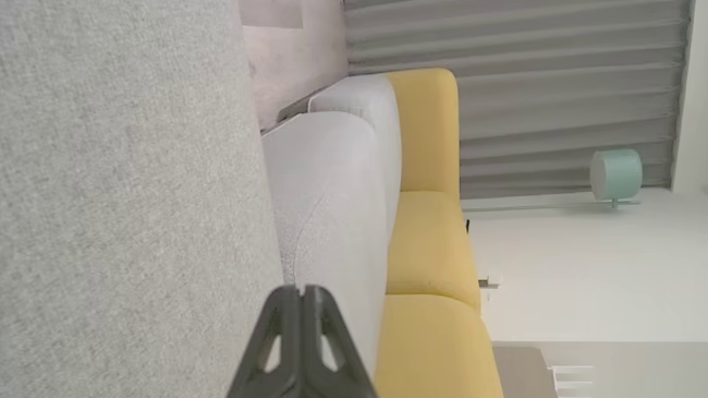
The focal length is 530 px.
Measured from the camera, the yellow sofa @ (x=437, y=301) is 1.7 m away.
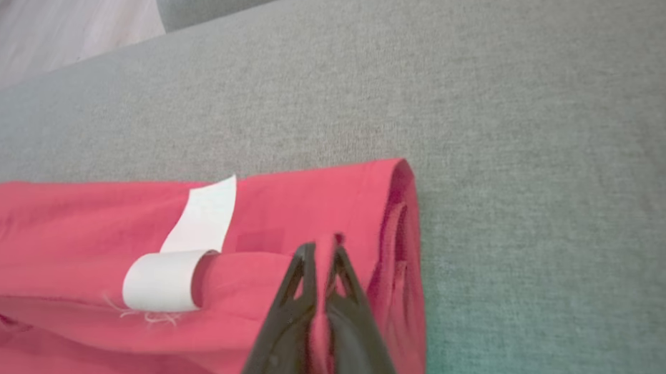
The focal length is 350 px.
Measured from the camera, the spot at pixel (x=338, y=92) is 0.2 m away.
